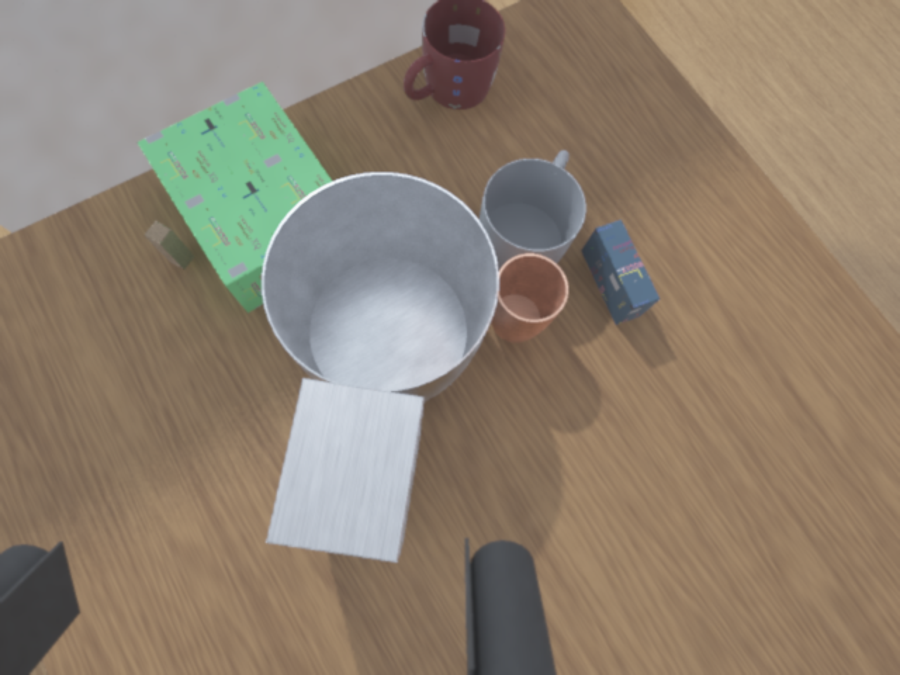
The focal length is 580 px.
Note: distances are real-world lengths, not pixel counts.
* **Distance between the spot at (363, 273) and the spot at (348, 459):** 25.8 centimeters
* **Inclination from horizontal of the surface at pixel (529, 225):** 0°
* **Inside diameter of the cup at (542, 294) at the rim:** 5.4 centimeters
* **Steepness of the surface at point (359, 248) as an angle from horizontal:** 81°
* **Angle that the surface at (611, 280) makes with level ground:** 90°
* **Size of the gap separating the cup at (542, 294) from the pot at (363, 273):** 0.7 centimeters
